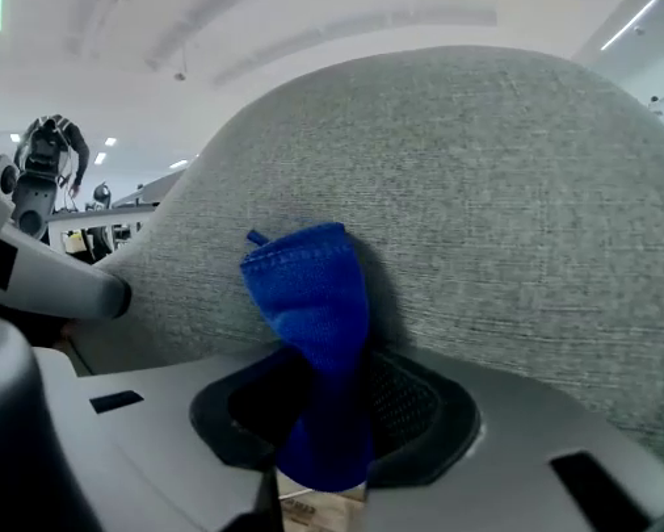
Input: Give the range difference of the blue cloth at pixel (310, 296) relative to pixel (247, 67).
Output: -100.7 inches.
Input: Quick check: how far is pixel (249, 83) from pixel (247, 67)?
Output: 20.3 inches.
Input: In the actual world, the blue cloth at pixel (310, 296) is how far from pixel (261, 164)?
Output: 3.0 inches.
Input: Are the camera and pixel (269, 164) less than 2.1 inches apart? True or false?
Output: False.
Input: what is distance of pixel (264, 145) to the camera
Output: 3.9 inches.
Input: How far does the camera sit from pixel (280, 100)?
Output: 3.9 inches.
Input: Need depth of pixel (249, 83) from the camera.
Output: 124.0 inches.
